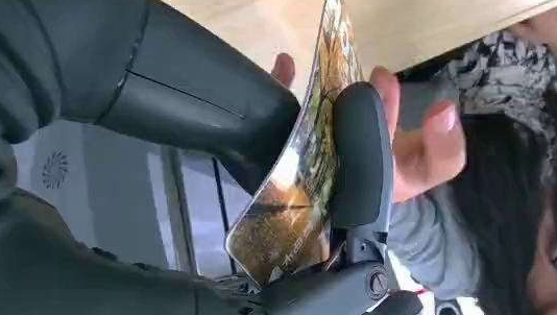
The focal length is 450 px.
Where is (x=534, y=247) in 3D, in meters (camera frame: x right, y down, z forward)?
(0.381, 0.133, 0.624)

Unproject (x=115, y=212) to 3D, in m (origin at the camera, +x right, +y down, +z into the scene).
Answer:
(-0.376, 0.130, 1.094)

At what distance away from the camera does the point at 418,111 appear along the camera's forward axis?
644 millimetres

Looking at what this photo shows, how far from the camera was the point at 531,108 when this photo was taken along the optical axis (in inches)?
27.61

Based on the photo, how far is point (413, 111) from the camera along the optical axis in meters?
0.64

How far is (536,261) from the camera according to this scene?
24.53 inches

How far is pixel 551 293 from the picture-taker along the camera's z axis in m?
0.61

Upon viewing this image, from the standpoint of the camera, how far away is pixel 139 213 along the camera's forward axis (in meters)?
1.15

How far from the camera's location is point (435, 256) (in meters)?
0.62

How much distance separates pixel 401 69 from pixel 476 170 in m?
0.21

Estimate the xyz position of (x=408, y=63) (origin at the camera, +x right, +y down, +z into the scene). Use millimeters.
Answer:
(159, -115, 546)

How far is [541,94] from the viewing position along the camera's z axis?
0.73 m

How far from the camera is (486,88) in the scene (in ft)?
2.28
